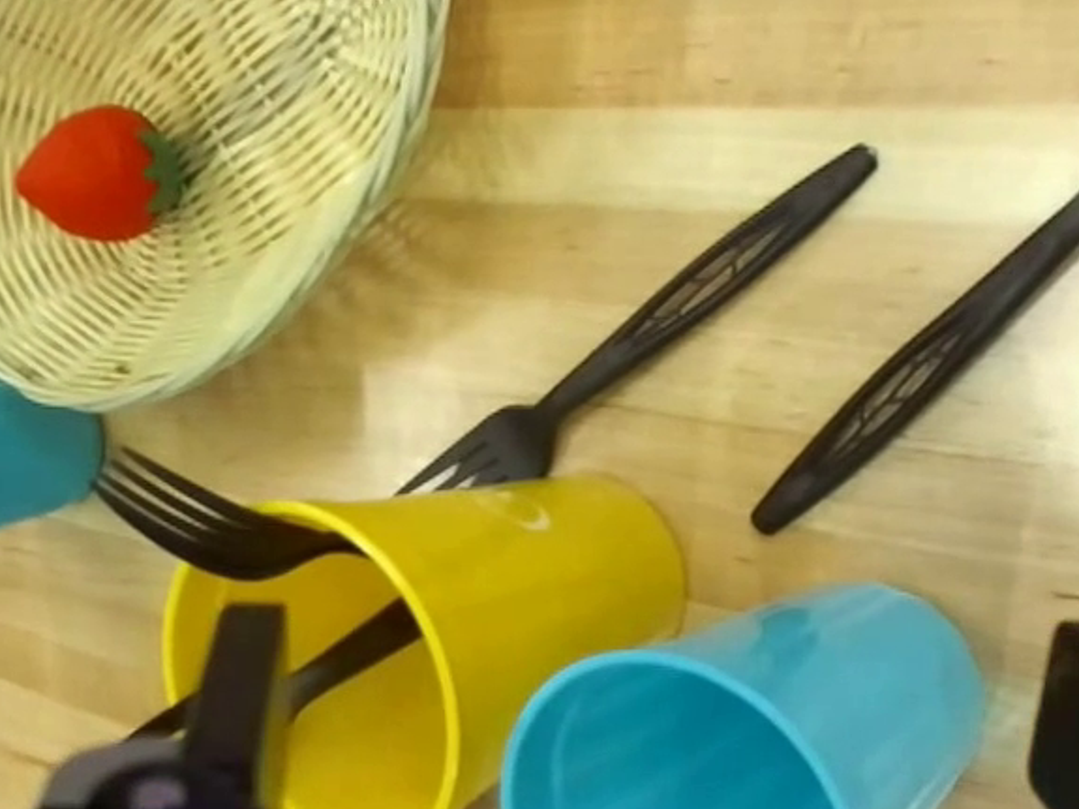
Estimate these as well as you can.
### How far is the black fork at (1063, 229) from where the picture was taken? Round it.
The depth is 31 centimeters.

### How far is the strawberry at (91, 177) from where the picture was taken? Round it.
The depth is 45 centimeters.

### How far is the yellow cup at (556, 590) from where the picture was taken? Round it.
The depth is 32 centimeters.

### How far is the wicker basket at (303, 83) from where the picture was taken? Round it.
The depth is 43 centimeters.

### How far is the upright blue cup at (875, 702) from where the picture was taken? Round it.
The depth is 27 centimeters.

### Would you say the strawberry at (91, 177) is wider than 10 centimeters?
no

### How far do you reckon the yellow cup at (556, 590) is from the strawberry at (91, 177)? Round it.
I get 23 centimeters.

